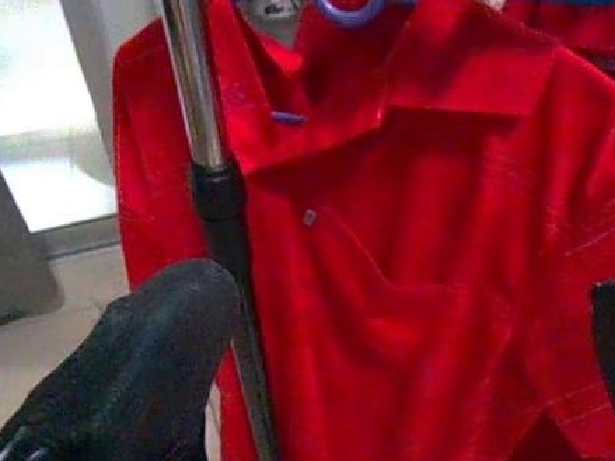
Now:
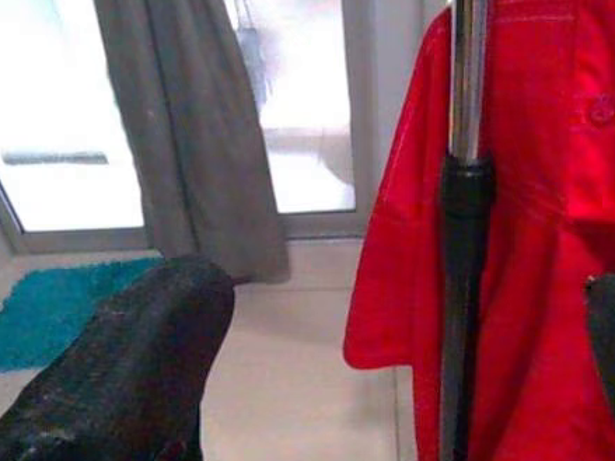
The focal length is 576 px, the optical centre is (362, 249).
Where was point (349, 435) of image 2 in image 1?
hidden
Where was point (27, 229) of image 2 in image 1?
out of view
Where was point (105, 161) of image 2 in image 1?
out of view
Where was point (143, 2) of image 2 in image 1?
out of view
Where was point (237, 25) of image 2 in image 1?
out of view
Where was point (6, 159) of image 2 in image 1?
out of view
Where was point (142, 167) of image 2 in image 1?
out of view
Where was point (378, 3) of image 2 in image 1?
out of view
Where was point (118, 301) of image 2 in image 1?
on the gripper
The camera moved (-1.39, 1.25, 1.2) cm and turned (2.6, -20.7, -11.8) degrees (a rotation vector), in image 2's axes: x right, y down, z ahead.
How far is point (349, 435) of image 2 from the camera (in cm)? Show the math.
Match in image 1: hidden, so can't triangulate
Estimated depth ≈ 100.9 cm
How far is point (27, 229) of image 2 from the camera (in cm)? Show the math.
Match in image 1: out of view, so can't triangulate
Estimated depth ≈ 147.2 cm
